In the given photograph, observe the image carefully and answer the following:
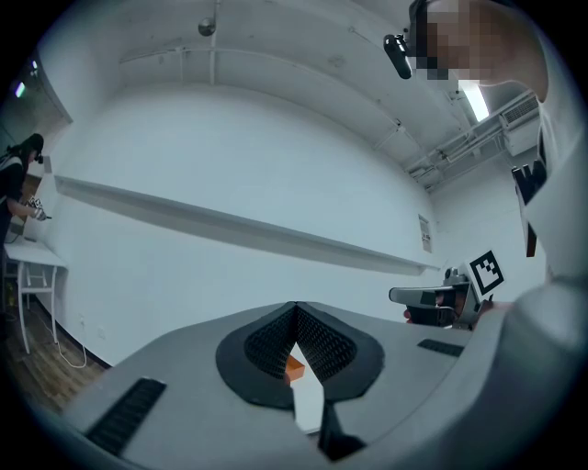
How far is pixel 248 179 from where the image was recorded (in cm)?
89.4

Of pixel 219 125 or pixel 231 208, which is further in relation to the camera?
pixel 219 125

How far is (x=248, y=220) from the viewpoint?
87.5 cm

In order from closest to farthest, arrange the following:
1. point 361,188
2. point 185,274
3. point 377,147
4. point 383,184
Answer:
point 185,274, point 361,188, point 383,184, point 377,147

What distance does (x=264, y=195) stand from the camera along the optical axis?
2.966 ft

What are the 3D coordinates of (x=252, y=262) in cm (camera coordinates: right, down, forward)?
(-30.1, 20.2, 93.6)

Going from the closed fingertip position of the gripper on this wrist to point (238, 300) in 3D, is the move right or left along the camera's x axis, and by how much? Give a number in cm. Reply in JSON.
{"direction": "left", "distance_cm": 39.0}

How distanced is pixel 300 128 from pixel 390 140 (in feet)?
4.393

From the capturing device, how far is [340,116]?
1.393 meters

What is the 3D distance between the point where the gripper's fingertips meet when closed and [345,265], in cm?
119.7

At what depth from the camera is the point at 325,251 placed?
1155 millimetres

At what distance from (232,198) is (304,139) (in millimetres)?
907

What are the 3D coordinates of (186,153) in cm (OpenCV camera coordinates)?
(-78.9, -59.0, 77.4)

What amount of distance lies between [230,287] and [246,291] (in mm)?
114

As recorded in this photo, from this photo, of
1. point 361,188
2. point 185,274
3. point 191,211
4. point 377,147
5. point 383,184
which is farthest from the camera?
point 377,147

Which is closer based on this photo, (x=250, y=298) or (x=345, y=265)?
(x=250, y=298)

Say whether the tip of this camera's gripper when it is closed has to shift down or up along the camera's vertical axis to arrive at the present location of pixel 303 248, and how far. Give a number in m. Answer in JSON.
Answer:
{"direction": "down", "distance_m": 0.058}

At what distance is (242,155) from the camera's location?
36.22 inches

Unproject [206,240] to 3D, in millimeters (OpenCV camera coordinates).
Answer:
(-613, 46, 860)

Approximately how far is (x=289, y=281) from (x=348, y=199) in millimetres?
856

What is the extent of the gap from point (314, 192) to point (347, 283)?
84.1 cm

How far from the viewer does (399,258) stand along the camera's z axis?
50.88 inches

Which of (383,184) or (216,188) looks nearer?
(216,188)

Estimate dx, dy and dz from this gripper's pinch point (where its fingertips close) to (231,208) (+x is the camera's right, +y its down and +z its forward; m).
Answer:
(-0.407, -0.212, 0.699)

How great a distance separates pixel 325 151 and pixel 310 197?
23.91 inches

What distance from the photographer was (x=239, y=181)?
0.868 metres

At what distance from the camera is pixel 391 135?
53.25 inches
